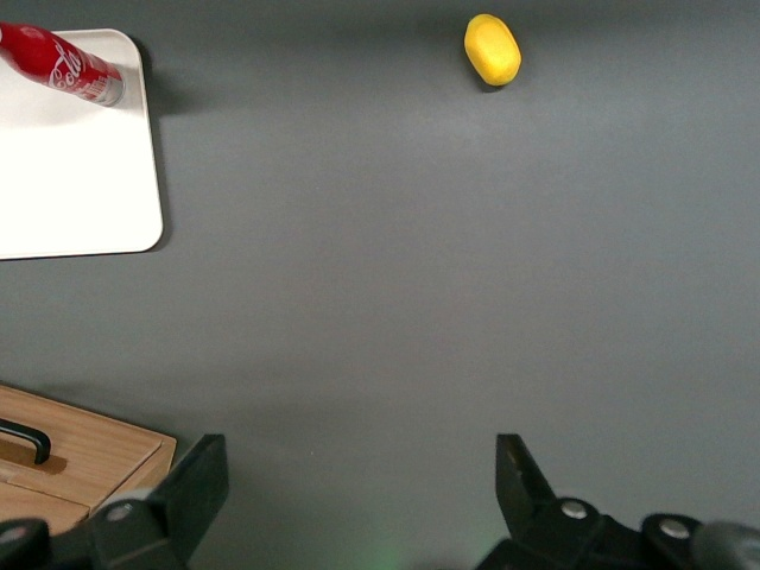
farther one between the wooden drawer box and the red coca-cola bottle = The wooden drawer box
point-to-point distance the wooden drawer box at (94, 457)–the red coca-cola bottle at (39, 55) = 17.5 inches
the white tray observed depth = 22.9 inches
